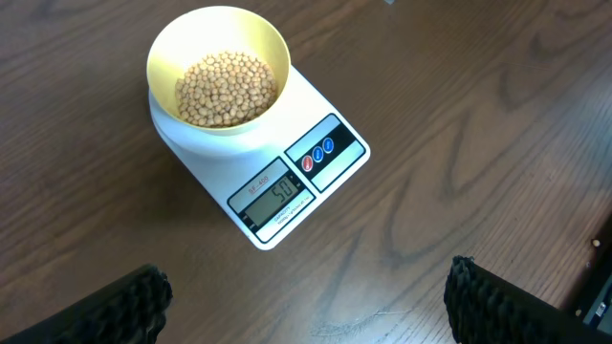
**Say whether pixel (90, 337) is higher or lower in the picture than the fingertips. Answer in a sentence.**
In the picture, pixel (90, 337) appears lower than the fingertips.

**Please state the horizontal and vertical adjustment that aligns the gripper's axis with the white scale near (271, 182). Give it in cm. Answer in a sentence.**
In gripper coordinates, pointing the fingers straight at the white scale near (271, 182) calls for a shift of 4cm to the left and 7cm down.

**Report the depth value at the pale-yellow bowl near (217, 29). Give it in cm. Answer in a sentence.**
The estimated depth of the pale-yellow bowl from the camera is 29cm.

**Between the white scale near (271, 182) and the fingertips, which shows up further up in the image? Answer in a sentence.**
The white scale near (271, 182) is further up in the image.

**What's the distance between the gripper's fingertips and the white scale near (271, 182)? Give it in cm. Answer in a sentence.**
The straight-line distance between the gripper tips and the white scale is 21cm.

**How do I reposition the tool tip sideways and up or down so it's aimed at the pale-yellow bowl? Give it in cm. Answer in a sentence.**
Lining the jaws up with the pale-yellow bowl requires a translation of 9cm to the left and 7cm up.

